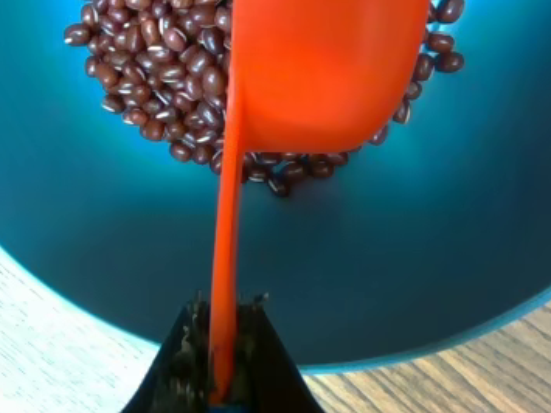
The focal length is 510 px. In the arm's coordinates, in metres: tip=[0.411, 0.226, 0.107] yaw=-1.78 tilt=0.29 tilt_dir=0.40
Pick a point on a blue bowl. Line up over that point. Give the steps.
Blue bowl: at (413, 252)
Going straight down, the gripper lands at: (261, 246)
Offset right in the image ~ 0.038 m
Offset up in the image ~ 0.004 m
Image right, in the arm's axes = (cos(yaw), sin(yaw)) = (cos(-1.78), sin(-1.78)) = (-0.208, -0.978)
Image up, in the arm's axes = (-sin(yaw), cos(yaw)) = (0.978, -0.208)
Move = offset right * image right + offset up * image up = 0.038 * (-0.208, -0.978) + 0.004 * (0.978, -0.208) = (-0.004, -0.038) m
Goal = tip + move = (0.411, 0.226) + (-0.004, -0.038) = (0.407, 0.188) m
Distance to move = sqrt((-0.004)**2 + (-0.038)**2) = 0.038 m
Already lined up (within 0.02 m)? 0.038 >= 0.02, so no
